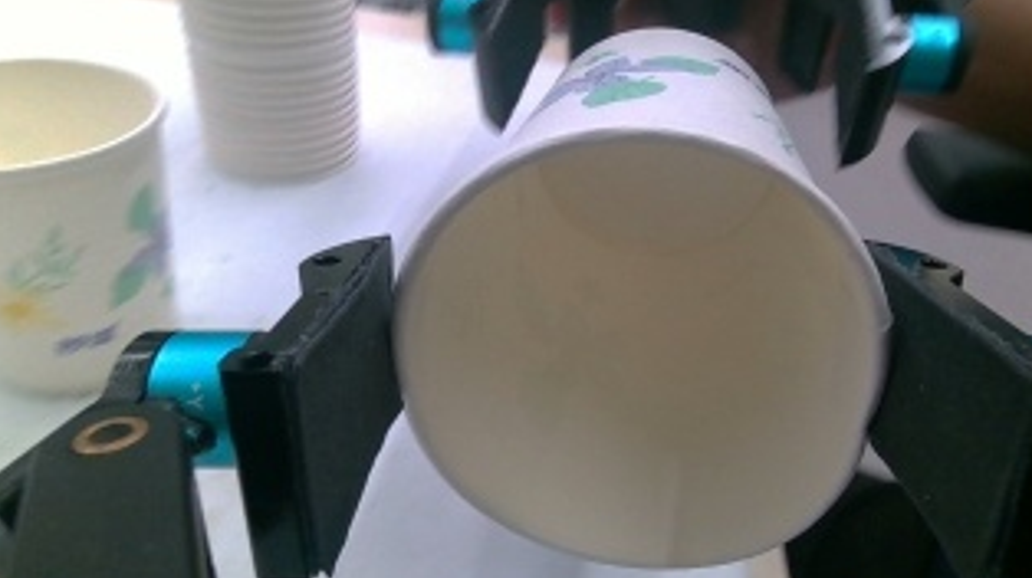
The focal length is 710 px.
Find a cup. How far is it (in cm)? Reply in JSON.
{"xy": [11, 172], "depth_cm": 16.2}
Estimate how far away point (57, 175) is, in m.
0.169
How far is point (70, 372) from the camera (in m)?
0.206
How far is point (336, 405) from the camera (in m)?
0.077
